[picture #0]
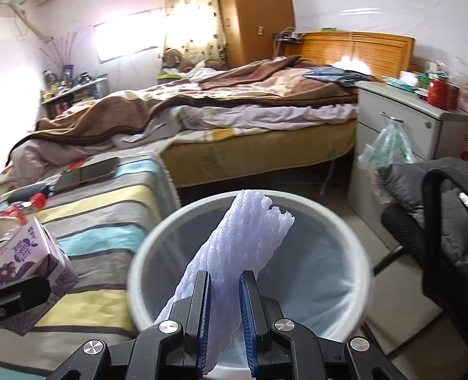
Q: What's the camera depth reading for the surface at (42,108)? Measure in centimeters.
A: It's roughly 200.4 cm from the lens.
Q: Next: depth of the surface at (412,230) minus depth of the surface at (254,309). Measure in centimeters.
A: It's 29.8 cm farther away.
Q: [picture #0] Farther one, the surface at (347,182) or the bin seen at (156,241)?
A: Farther: the surface at (347,182)
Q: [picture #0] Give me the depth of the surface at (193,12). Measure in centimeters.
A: It's roughly 225.3 cm from the lens.
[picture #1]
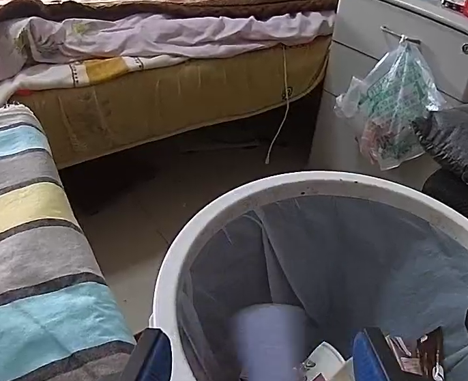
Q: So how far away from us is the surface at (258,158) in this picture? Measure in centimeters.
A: The surface at (258,158) sits about 120.2 cm away.
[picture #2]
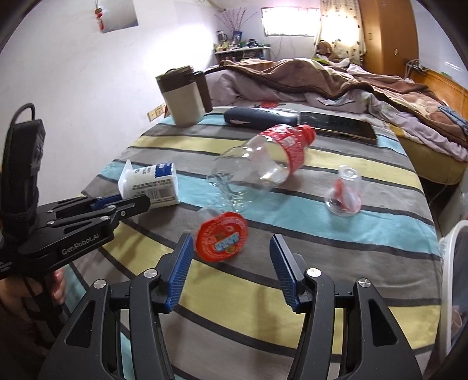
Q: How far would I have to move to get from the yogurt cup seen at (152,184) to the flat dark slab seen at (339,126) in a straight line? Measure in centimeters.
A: The distance is about 32.0 cm.
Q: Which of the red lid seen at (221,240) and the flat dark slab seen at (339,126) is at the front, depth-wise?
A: The red lid is closest.
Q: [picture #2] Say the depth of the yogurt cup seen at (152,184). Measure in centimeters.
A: 17.8 cm, roughly.
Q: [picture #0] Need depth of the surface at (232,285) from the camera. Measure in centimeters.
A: 11.2 cm.
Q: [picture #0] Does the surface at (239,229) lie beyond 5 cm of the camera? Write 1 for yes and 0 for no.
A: 1
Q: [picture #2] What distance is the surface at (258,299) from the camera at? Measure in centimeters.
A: 12.1 cm, roughly.
